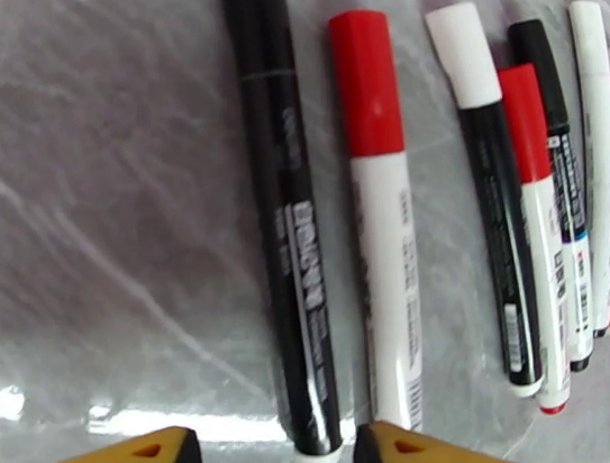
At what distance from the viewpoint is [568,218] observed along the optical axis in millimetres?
153

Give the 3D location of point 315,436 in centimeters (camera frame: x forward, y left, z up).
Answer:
(12.7, -0.3, -5.9)

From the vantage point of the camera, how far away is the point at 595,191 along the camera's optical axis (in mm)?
165

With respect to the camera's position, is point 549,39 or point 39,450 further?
point 549,39

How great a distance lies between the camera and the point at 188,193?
11.7cm

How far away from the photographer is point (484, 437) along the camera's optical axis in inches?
6.91

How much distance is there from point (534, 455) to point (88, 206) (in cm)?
22.6

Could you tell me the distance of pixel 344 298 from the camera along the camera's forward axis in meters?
0.138

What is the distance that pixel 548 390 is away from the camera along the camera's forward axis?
0.167 m

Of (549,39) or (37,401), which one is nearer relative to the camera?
(37,401)

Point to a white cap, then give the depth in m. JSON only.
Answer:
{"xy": [464, 54], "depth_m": 0.127}

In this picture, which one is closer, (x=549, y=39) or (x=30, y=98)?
(x=30, y=98)

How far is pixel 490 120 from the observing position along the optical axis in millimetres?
132

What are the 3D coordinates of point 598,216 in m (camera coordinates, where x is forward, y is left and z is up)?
(0.166, -0.122, 0.005)

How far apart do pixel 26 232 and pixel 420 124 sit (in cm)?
11.6

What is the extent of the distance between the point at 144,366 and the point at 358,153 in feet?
0.267

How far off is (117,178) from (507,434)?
0.187m

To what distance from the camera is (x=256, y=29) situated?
4.07 inches

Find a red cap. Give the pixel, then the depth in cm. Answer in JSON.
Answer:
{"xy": [365, 82], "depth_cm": 11.4}

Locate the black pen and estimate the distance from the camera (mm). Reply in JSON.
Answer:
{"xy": [287, 228], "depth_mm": 113}
